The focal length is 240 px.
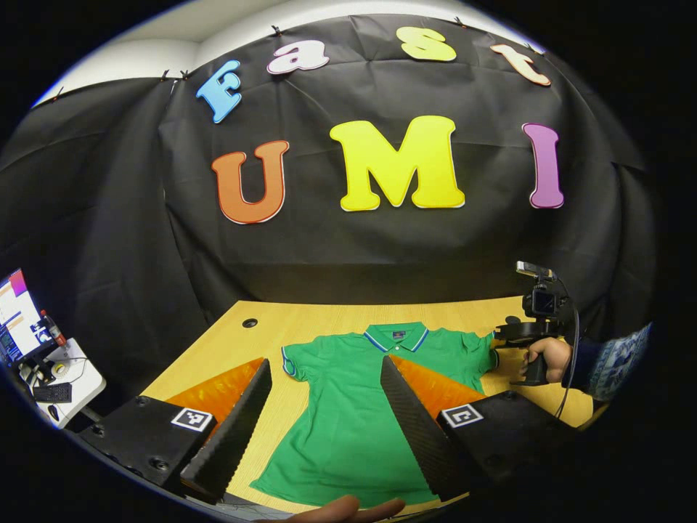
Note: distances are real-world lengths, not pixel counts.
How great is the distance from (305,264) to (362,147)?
16.58 inches

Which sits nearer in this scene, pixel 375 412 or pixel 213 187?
pixel 375 412

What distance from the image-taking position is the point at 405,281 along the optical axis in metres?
0.67

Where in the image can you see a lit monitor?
[15, 319]

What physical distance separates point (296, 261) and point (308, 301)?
0.571 feet

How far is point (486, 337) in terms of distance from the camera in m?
0.49

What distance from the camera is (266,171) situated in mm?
636

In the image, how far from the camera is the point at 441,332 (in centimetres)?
55.2

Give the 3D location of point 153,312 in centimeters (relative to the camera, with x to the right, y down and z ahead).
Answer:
(-74.4, 22.1, 63.9)

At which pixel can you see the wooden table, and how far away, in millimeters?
[302, 316], 698 millimeters

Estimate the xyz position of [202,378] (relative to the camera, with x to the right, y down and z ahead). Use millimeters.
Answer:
(-350, 327, 417)

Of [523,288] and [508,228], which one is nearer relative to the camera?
[508,228]

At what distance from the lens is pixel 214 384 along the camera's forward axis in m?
0.09

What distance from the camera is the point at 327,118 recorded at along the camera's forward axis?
54.7 centimetres

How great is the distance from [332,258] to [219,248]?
16.49 inches

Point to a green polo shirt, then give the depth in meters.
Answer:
[345,414], 0.349 meters

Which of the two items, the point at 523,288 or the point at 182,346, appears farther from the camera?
the point at 182,346

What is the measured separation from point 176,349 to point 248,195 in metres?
0.79

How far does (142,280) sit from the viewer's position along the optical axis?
60.2 centimetres

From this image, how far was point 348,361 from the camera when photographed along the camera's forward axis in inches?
19.50
